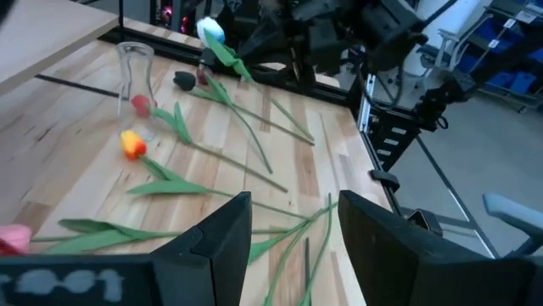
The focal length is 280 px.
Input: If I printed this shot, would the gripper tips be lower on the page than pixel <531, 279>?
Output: no
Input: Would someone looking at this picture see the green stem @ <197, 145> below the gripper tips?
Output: no
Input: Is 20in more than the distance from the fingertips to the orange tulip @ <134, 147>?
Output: yes
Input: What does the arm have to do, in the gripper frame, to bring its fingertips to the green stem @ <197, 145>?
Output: left 5.6in, then down 3.6in, then forward 13.9in
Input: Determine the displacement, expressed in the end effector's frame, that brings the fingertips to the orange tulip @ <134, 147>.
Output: left 8.3in, then down 2.7in, then forward 10.9in
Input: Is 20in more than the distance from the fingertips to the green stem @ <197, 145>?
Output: yes
